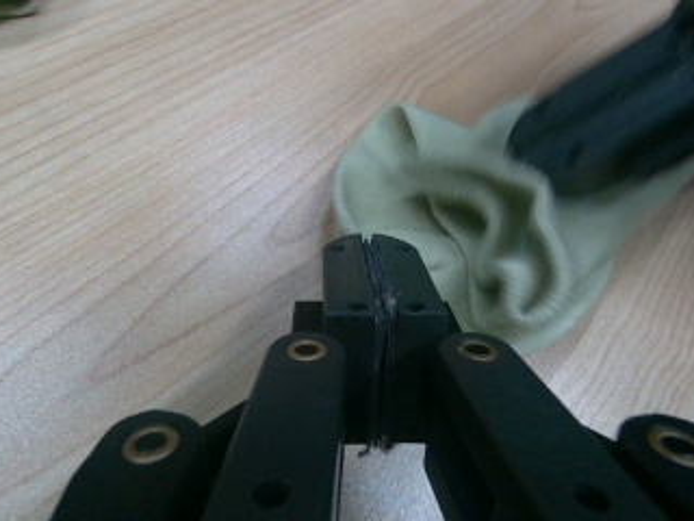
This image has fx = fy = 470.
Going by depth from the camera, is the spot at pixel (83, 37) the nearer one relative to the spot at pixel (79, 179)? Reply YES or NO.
NO

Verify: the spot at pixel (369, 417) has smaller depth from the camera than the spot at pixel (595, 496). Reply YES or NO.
NO

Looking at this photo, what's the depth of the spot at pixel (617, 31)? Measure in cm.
about 21.2 cm

